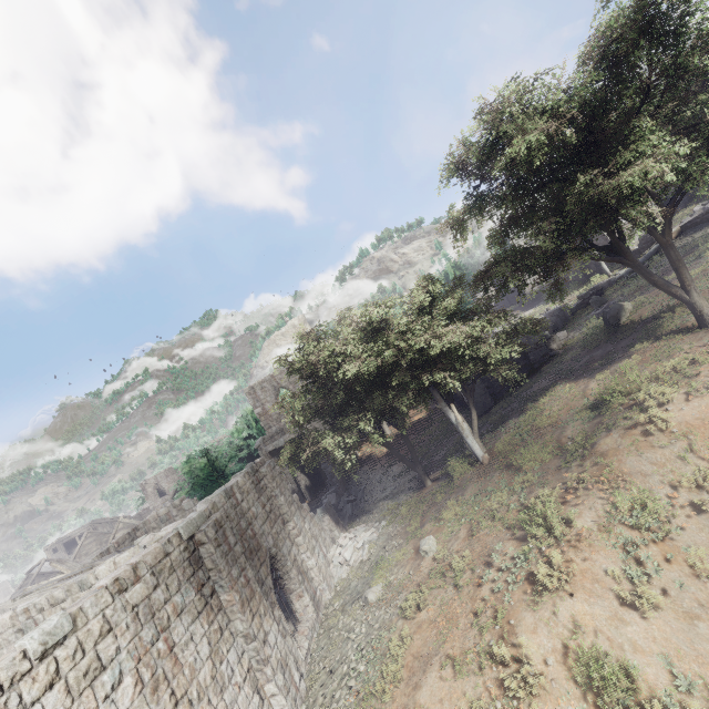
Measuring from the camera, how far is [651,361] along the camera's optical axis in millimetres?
13383

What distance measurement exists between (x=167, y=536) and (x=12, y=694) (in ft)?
13.7

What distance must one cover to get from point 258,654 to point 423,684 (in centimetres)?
443

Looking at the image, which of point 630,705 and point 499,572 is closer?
point 630,705

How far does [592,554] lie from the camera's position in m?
7.98

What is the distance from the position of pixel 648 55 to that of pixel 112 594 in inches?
764

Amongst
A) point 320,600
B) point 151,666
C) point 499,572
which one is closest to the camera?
point 151,666

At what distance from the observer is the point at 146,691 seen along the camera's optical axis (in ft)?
22.2

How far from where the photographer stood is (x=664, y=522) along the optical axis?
862 cm

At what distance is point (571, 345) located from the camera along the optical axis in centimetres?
2123

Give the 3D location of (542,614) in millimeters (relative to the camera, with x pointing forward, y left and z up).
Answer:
(7633, -4043, -5593)

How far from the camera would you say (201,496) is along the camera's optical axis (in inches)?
1157

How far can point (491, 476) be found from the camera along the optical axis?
1395cm

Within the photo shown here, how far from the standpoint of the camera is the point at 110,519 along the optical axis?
69.4 meters

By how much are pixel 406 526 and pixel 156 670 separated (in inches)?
430

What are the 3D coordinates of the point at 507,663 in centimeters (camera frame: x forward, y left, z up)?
(712, -308, -620)

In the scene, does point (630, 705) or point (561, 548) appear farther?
point (561, 548)

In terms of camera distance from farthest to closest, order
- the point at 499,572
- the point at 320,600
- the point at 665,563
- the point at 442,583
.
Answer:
the point at 320,600 > the point at 442,583 > the point at 499,572 > the point at 665,563

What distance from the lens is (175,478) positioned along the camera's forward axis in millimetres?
66312

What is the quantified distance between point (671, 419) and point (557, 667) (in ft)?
24.5

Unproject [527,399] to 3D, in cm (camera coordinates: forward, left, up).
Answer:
(1770, -866, -224)

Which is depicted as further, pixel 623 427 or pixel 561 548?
pixel 623 427

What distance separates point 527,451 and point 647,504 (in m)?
4.66
